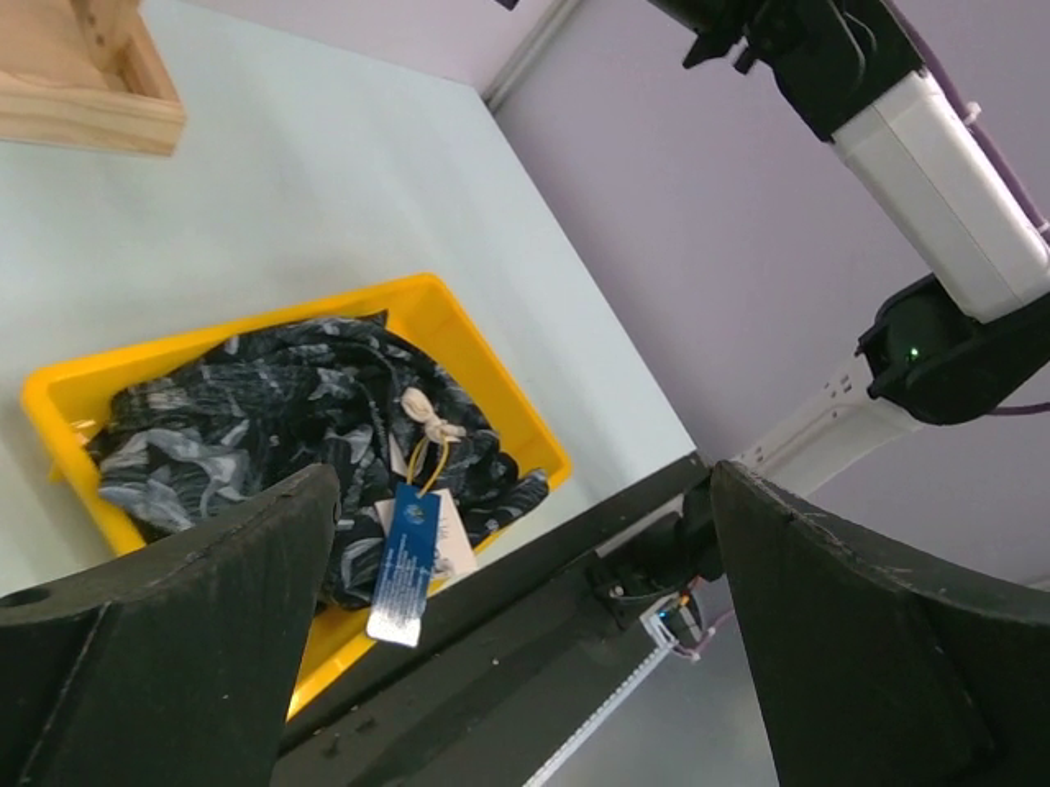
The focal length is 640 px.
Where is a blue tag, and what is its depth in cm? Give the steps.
Pixel: (396, 622)
Edges: (390, 642), (422, 496)
Span in pixels = √((422 − 390)² + (642 − 496)²) = 149 px
Real span ≈ 10.7 cm
Depth = focal length × real span / span in pixels = 640 × 10.7 / 149 = 46.0 cm
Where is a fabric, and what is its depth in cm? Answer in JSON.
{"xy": [286, 397], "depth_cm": 47.8}
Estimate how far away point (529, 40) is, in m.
1.05
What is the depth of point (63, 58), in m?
0.56
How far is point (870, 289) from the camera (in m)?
0.85
